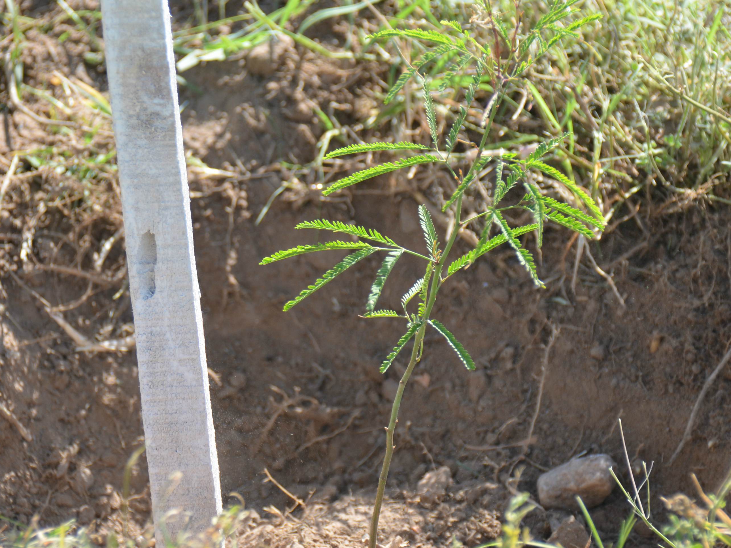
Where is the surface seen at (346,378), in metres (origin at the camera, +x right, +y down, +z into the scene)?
(-0.06, 0.32, 2.46)

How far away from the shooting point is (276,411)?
2368 mm

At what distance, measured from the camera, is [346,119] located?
8.77 ft

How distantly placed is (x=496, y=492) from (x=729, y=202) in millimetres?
1062

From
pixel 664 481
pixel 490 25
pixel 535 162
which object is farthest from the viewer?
pixel 664 481

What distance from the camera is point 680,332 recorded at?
224 cm

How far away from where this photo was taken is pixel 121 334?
7.84ft

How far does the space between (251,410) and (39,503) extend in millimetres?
629

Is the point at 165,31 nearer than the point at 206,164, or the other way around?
the point at 165,31

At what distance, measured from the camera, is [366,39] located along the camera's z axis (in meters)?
1.80

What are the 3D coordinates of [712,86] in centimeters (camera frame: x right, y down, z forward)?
(104, -56, 239)

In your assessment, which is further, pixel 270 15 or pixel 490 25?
pixel 270 15

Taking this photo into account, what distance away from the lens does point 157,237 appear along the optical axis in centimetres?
166

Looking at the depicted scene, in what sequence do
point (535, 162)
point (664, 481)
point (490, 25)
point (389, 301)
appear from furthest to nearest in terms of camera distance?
point (389, 301) → point (664, 481) → point (490, 25) → point (535, 162)

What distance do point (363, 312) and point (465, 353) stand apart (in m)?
0.95

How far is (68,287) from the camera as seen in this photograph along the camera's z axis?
7.99 ft

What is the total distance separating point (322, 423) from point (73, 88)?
4.66ft

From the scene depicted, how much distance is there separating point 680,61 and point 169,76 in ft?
5.41

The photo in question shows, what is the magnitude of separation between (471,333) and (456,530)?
0.61m

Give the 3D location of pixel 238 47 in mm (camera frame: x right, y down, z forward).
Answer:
(-430, -769, 2743)

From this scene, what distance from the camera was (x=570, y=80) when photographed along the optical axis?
254 cm

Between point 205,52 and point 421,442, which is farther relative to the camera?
point 205,52

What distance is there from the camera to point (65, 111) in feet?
8.76
